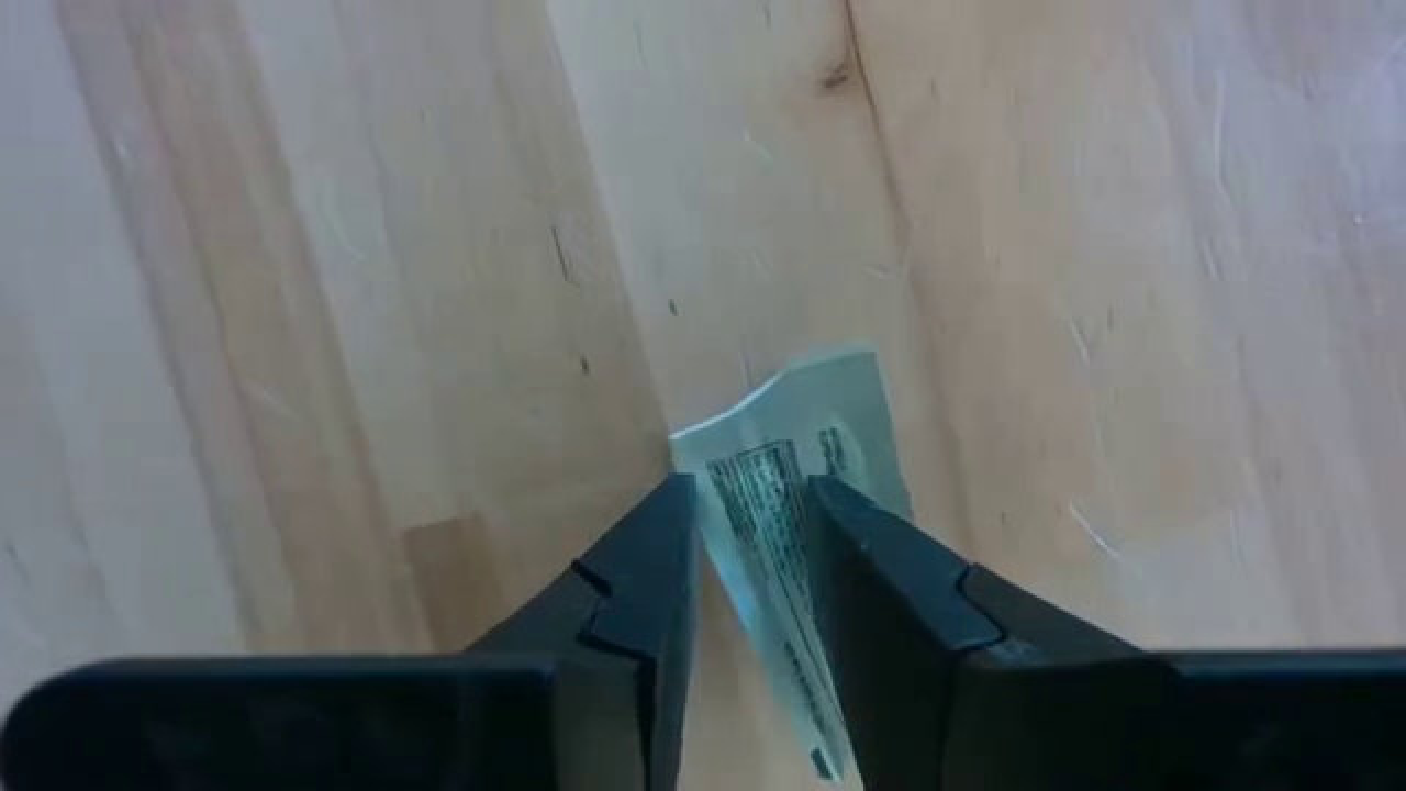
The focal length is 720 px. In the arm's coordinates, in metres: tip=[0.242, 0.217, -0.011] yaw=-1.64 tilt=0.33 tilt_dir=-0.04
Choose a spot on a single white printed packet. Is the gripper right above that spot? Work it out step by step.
Single white printed packet: at (796, 475)
Going straight down, the gripper lands at: (769, 511)
Gap right in the picture ≈ 0.004 m
Gap up in the picture ≈ 0.005 m
Picture right, in the arm's axes = (cos(yaw), sin(yaw)) = (cos(-1.64), sin(-1.64)) = (-0.069, -0.998)
Picture up, in the arm's axes = (-sin(yaw), cos(yaw)) = (0.998, -0.069)
Move = gap right * picture right + gap up * picture up = 0.004 * (-0.069, -0.998) + 0.005 * (0.998, -0.069) = (0.005, -0.004) m
New position = tip + move = (0.242, 0.217) + (0.005, -0.004) = (0.247, 0.213) m
Length of the move = sqrt(0.005^2 + (-0.004)^2) = 0.006 m
Lined up (within 0.02 m)? 0.006 < 0.02, so yes
